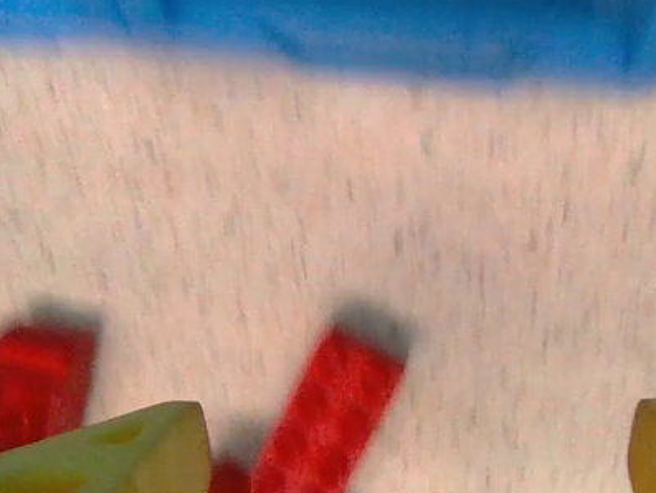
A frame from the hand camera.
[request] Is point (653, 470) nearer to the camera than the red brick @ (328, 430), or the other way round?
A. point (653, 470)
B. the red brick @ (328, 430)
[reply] A. point (653, 470)
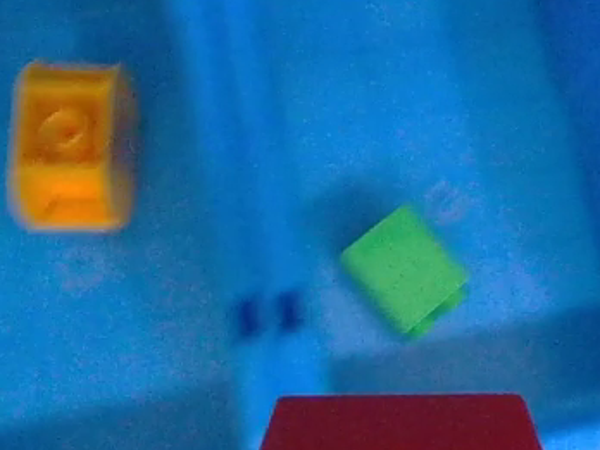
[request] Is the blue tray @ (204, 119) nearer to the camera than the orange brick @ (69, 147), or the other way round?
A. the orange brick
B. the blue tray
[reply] B. the blue tray
